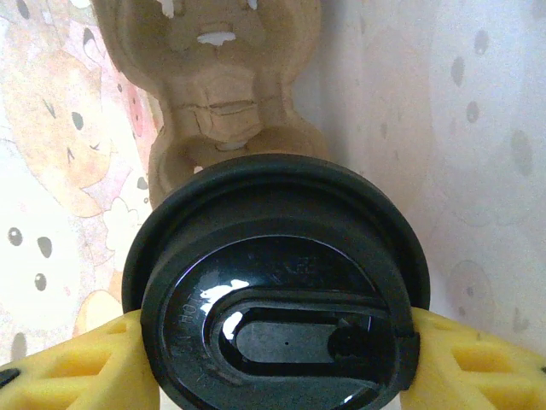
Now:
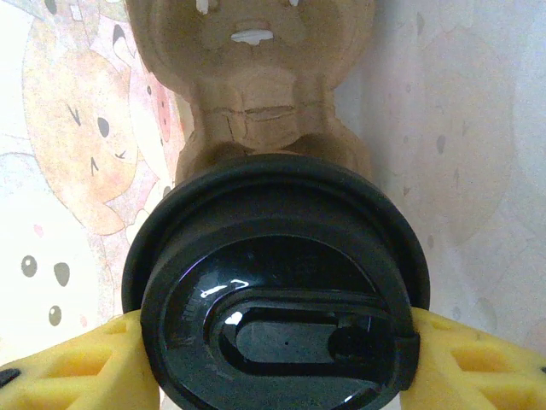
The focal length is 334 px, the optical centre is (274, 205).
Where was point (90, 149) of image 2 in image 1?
[66, 139]
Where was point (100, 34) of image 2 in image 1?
[71, 37]
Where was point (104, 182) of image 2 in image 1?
[80, 170]
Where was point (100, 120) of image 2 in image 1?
[74, 114]
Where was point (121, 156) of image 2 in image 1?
[95, 148]
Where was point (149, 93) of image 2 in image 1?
[120, 91]
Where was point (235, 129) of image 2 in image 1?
[201, 123]
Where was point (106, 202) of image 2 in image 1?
[83, 187]
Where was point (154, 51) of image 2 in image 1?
[124, 52]
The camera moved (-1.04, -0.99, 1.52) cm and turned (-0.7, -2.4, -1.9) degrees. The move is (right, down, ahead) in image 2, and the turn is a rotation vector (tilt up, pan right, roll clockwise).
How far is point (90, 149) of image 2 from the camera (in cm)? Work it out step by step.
In image 1: (66, 139)
Lens distortion: small
Without the rotation = (66, 139) rotated by (0.7, 2.4, 1.9) degrees = (87, 130)
Parallax in y = 130 - 149 = -19 px
Pixels from centre = 130 - 205 = -75 px
Depth = (focal length * move down - pixels from centre * move ahead) / parallax = (334 * (-0.99) - (-75) * 1.52) / (-19) = (-330.66 - (-114)) / (-19) = -216.66 / (-19) = 11.4 cm
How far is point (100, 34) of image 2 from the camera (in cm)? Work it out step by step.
In image 1: (71, 37)
Lens distortion: small
Without the rotation = (71, 37) rotated by (0.7, 2.4, 1.9) degrees = (94, 30)
Parallax in x = 94 - 100 = -6 px, too small to triangulate
Depth by eye: about 12.5 cm
